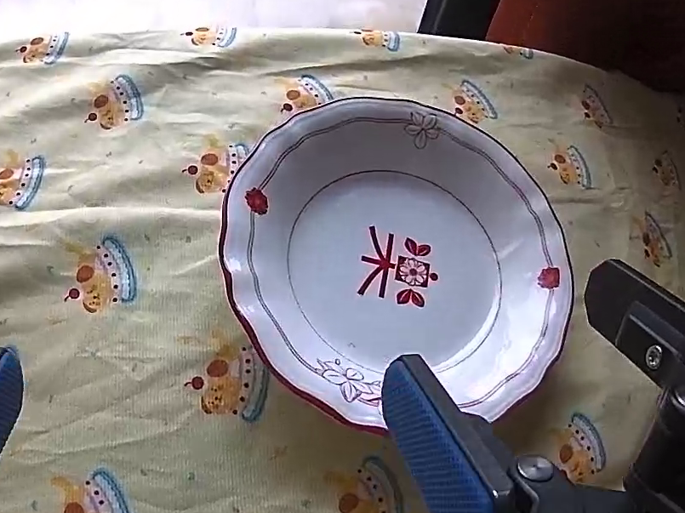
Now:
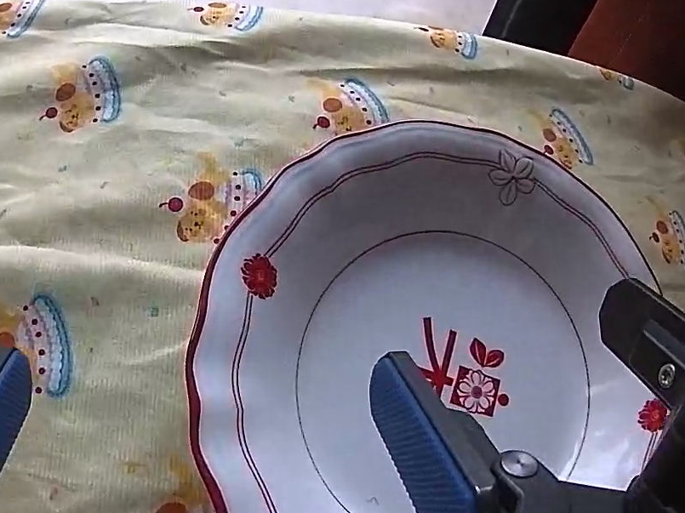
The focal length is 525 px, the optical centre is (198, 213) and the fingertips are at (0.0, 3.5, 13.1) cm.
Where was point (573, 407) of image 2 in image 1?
[488, 280]
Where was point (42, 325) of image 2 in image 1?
[112, 257]
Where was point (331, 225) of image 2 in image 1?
[299, 170]
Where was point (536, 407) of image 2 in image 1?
[460, 280]
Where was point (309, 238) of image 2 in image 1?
[285, 180]
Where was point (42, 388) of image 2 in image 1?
[117, 300]
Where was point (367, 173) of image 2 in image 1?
[318, 134]
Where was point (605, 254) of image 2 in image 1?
[498, 175]
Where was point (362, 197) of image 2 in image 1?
[317, 151]
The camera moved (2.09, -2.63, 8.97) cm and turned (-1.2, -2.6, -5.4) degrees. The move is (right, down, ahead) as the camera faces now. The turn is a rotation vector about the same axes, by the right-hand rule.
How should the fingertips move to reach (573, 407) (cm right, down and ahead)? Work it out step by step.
In image 1: (488, 280)
Lens distortion: too large to triangulate
Depth by eye ~ 14.6 cm
Right of the camera ~ 13.7 cm
Down from the camera ~ 7.1 cm
Offset = (right, down, depth) - fingertips = (13.7, 7.1, 14.6) - (0.0, 3.5, 13.1) = (13.7, 3.6, 1.5) cm
Between the fingers? no
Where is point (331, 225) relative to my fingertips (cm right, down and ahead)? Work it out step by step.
In image 1: (299, 170)
Lens distortion: small
Without the rotation = (299, 170) rotated by (1.2, 2.6, 5.4) degrees = (328, 169)
Disparity in y = 169 - 225 = -56 px
Pixels from centre = 169 - 213 = -44 px
Depth = (focal length * move down - pixels from centre * move ahead) / disparity = (525 * (-2.63) - (-44) * 8.97) / (-56) = (-1380.75 - (-394.68)) / (-56) = -986.07 / (-56) = 17.6 cm
Right of the camera = (x - centre x) * depth / focal length = (331 - 198) * 17.6 / 525 = 4.5 cm
Down from the camera = (y - centre y) * depth / focal length = (225 - 213) * 17.6 / 525 = 0.4 cm
Offset = (right, down, depth) - fingertips = (4.5, 0.4, 17.6) - (0.0, 3.5, 13.1) = (4.5, -3.1, 4.5) cm
Between the fingers? no
